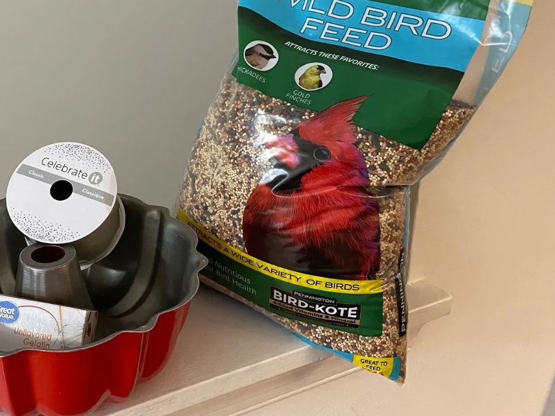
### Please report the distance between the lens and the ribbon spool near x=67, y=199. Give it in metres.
About 0.70m.

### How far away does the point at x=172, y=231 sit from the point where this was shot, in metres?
About 0.74m from the camera.

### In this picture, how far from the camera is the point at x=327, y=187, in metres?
Roughly 0.71m.

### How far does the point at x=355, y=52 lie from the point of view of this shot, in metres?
I'd say 0.69m.

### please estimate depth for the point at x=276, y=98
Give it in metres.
0.72m.

